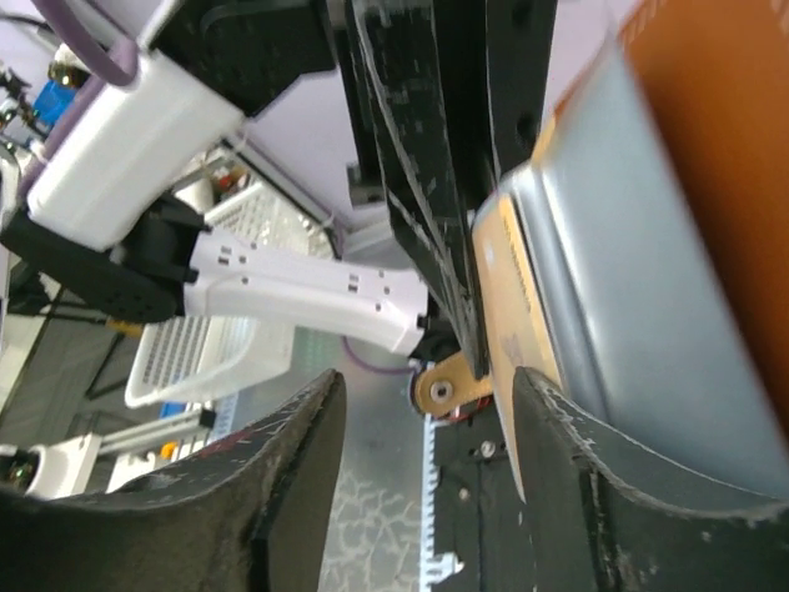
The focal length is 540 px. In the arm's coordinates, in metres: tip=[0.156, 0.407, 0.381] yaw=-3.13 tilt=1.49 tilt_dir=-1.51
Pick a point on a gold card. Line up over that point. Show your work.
Gold card: pixel (508, 312)
Spot straight below the gripper: (674, 565)
Offset right in the image ≈ 0.021 m (measured parallel to the ground, though from here the point appears left of the landing spot)
Offset up in the image ≈ 0.019 m
Image right, in the arm's axes = (cos(yaw), sin(yaw)) = (cos(-3.13), sin(-3.13)) = (-1.000, -0.012)
Image up, in the arm's axes = (-sin(yaw), cos(yaw)) = (0.012, -1.000)
Move = offset right · image right + offset up · image up = 0.021 · (-1.000, -0.012) + 0.019 · (0.012, -1.000) = (-0.021, -0.019) m
Target = tip + move = (0.156, 0.407) + (-0.021, -0.019) = (0.135, 0.388) m
Length of the move = √((-0.021)² + (-0.019)²) = 0.028 m
Lined up to begin with (within 0.02 m)? 0.028 ≥ 0.02, so no
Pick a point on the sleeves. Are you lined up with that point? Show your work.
Sleeves: pixel (614, 287)
Spot straight below the gripper: (674, 565)
Offset right in the image ≈ 0.056 m (measured parallel to the ground, though from here the point appears left of the landing spot)
Offset up in the image ≈ -0.001 m
Image right, in the arm's axes = (cos(yaw), sin(yaw)) = (cos(-3.13), sin(-3.13)) = (-1.000, -0.012)
Image up, in the arm's axes = (-sin(yaw), cos(yaw)) = (0.012, -1.000)
Move = offset right · image right + offset up · image up = 0.056 · (-1.000, -0.012) + (-0.001) · (0.012, -1.000) = (-0.056, 0.000) m
Target = tip + move = (0.156, 0.407) + (-0.056, 0.000) = (0.100, 0.407) m
Length of the move = √((-0.056)² + 0.000²) = 0.056 m
Lined up (within 0.02 m)? 0.056 ≥ 0.02, so no
